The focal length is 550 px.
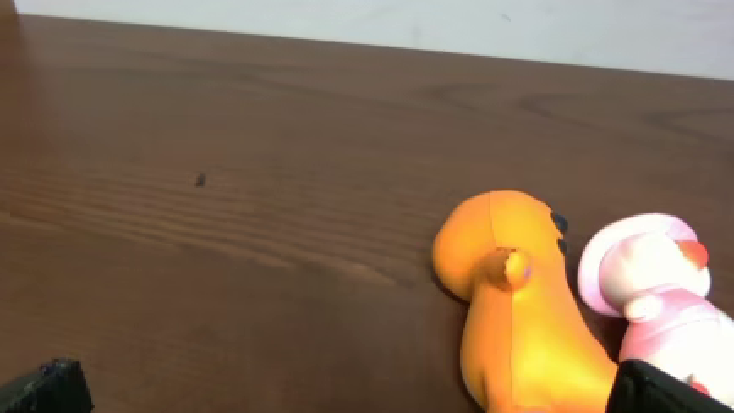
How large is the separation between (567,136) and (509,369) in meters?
0.293

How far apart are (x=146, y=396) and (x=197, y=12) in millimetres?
485

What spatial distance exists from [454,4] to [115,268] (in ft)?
1.381

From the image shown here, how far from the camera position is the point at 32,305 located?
11.82 inches

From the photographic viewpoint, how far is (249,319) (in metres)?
0.302

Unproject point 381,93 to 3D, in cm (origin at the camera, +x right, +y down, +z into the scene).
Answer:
(1.3, -10.6, 51.7)

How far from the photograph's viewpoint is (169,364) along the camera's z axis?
276 millimetres

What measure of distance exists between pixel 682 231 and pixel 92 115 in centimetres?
45.0

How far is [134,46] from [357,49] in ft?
0.804

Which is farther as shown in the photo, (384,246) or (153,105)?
(153,105)

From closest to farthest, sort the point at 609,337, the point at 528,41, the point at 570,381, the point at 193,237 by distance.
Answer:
the point at 570,381, the point at 609,337, the point at 193,237, the point at 528,41

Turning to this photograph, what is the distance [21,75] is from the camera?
1.711 feet

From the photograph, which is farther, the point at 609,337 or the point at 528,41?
the point at 528,41

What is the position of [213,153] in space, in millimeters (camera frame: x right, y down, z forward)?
(-121, -42, 428)

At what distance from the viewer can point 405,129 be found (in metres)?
0.468

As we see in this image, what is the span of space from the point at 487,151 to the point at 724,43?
0.973 feet

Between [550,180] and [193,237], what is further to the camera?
[550,180]

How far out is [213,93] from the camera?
50.5 centimetres

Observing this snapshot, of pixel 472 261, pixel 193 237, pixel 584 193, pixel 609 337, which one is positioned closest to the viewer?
pixel 472 261

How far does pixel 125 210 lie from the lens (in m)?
0.369

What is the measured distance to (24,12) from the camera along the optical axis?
655mm

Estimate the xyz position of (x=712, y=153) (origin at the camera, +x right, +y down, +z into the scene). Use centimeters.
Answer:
(28.1, -4.4, 45.8)

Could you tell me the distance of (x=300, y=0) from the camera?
59.1 centimetres
